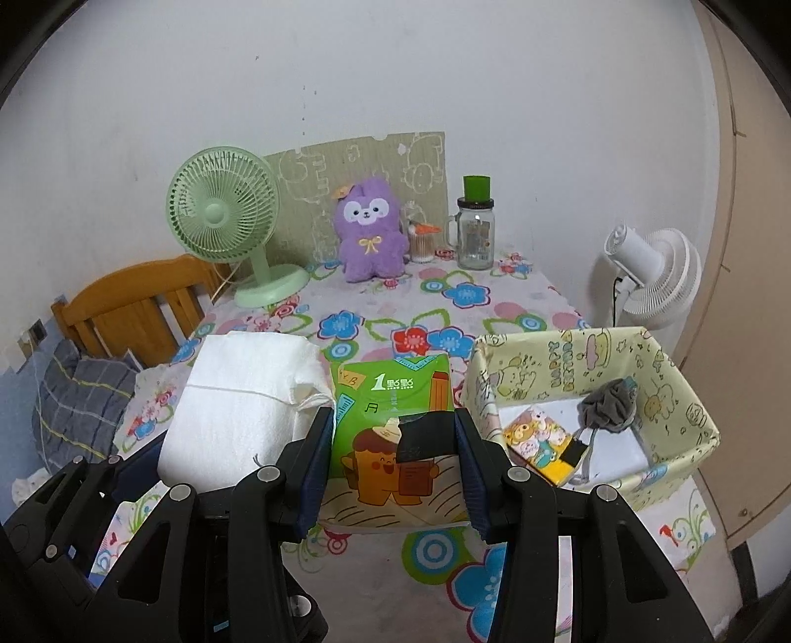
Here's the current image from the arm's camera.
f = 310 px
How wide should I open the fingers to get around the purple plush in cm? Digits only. 12.4
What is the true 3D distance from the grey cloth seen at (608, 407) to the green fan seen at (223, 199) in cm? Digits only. 57.4
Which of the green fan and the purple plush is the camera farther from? purple plush
